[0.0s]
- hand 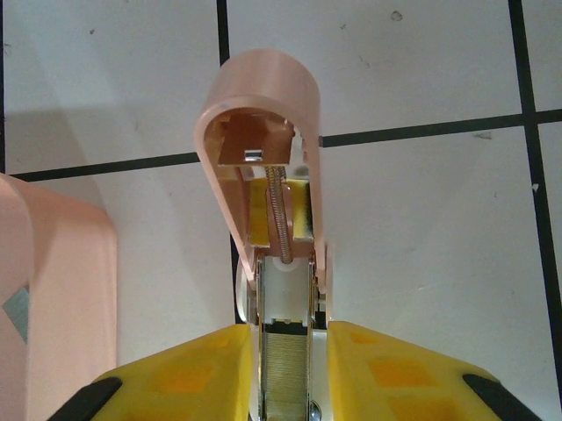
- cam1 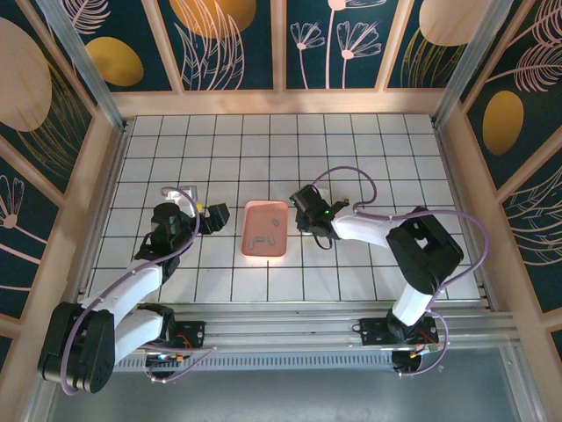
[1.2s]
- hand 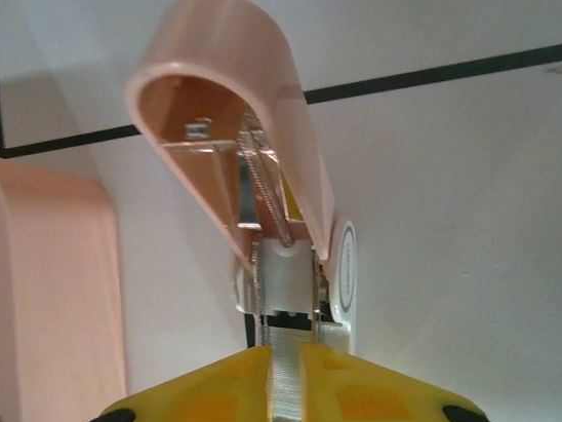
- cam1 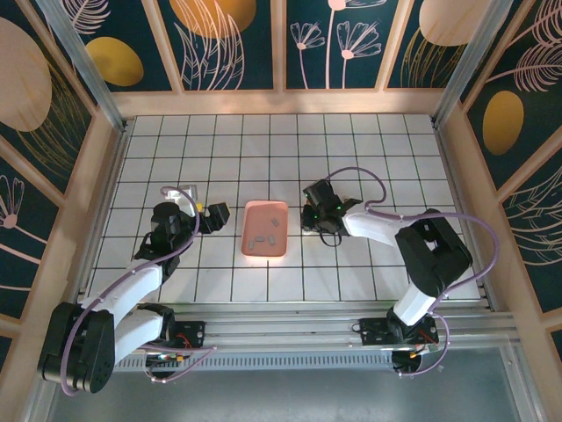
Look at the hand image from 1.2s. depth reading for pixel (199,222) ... 12.9cm
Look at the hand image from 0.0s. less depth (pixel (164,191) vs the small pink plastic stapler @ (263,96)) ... the small pink plastic stapler @ (263,96)
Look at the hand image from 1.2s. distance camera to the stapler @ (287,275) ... 9.6cm
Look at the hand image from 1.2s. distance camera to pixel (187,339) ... 13.2cm
